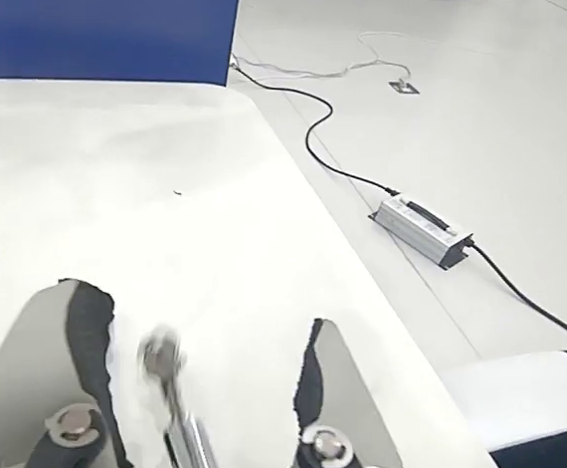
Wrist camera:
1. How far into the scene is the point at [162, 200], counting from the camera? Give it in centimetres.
Somewhere near 37.0 cm.
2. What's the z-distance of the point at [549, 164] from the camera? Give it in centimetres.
It's roughly 226.8 cm from the lens.
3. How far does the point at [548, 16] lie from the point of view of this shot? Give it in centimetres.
Depth: 481.6 cm.
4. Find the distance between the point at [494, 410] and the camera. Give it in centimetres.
Close to 63.4 cm.
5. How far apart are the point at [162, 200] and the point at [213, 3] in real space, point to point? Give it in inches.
12.0 in or so.
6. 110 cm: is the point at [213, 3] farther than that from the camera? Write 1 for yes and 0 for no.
0
